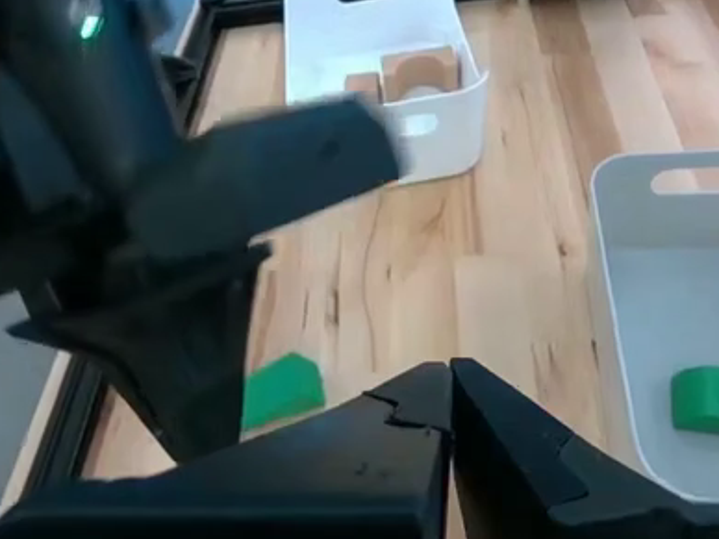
**Question:** Identify whichever of the spot at <475, 275> and the spot at <640, 375> lies farther from the camera.
**Answer:** the spot at <475, 275>

**Question:** I'd like the distance from the camera to the green block located at <282, 393>.
**Answer:** around 36.0 cm

**Question:** What distance is there between the white tray located at <430, 119> and the green block located at <282, 393>?
**Answer:** around 20.7 cm

**Question:** Okay, the white tray located at <430, 119> versus the spot at <354, 173>: which one's closer to the camera?
**Answer:** the spot at <354, 173>

**Question:** I'd like to know which is nearer the camera: the spot at <34, 356> or the spot at <645, 365>.
**Answer:** the spot at <645, 365>

**Question:** Is the spot at <593, 152> less than 30 cm away from where the picture was taken? (yes/no)
**Answer:** no

